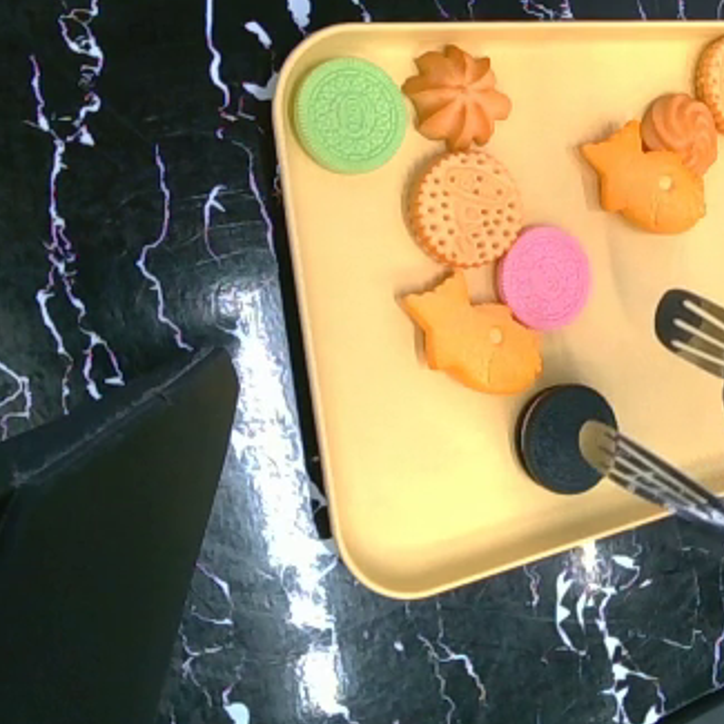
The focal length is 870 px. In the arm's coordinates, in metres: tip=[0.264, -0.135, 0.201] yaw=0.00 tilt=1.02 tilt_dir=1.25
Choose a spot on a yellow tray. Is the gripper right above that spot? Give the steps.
Yellow tray: at (437, 511)
Going straight down, the gripper lands at: (244, 347)
Error right in the image ≈ 0.078 m
Error up in the image ≈ -0.065 m
Image right, in the arm's axes = (cos(yaw), sin(yaw)) = (cos(0.00), sin(0.00)) = (1.000, 0.000)
Image up, in the arm's axes = (-sin(yaw), cos(yaw)) = (0.000, 1.000)
Move = error right × image right + error up × image up = 0.078 × (1.000, 0.000) + (-0.065) × (0.000, 1.000) = (0.078, -0.065) m
Target = tip + move = (0.264, -0.135) + (0.078, -0.065) = (0.342, -0.200) m
Distance to move = √(0.078² + (-0.065)²) = 0.102 m
Lined up (within 0.02 m)? 0.102 ≥ 0.02, so no
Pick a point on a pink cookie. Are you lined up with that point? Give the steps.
Pink cookie: at (542, 277)
Going straight down, the gripper lands at: (244, 347)
Error right in the image ≈ 0.120 m
Error up in the image ≈ 0.030 m
Image right, in the arm's axes = (cos(yaw), sin(yaw)) = (cos(0.00), sin(0.00)) = (1.000, 0.000)
Image up, in the arm's axes = (-sin(yaw), cos(yaw)) = (0.000, 1.000)
Move = error right × image right + error up × image up = 0.120 × (1.000, 0.000) + 0.030 × (0.000, 1.000) = (0.120, 0.030) m
Target = tip + move = (0.264, -0.135) + (0.120, 0.030) = (0.384, -0.105) m
Distance to move = √(0.120² + 0.030²) = 0.124 m
Lined up (within 0.02 m)? 0.124 ≥ 0.02, so no
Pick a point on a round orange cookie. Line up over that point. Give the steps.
Round orange cookie: at (468, 214)
Going straight down, the gripper lands at: (244, 347)
Error right in the image ≈ 0.084 m
Error up in the image ≈ 0.054 m
Image right, in the arm's axes = (cos(yaw), sin(yaw)) = (cos(0.00), sin(0.00)) = (1.000, 0.000)
Image up, in the arm's axes = (-sin(yaw), cos(yaw)) = (0.000, 1.000)
Move = error right × image right + error up × image up = 0.084 × (1.000, 0.000) + 0.054 × (0.000, 1.000) = (0.084, 0.054) m
Target = tip + move = (0.264, -0.135) + (0.084, 0.054) = (0.348, -0.081) m
Distance to move = √(0.084² + 0.054²) = 0.100 m
Lined up before the move (within 0.02 m)? 0.100 ≥ 0.02, so no
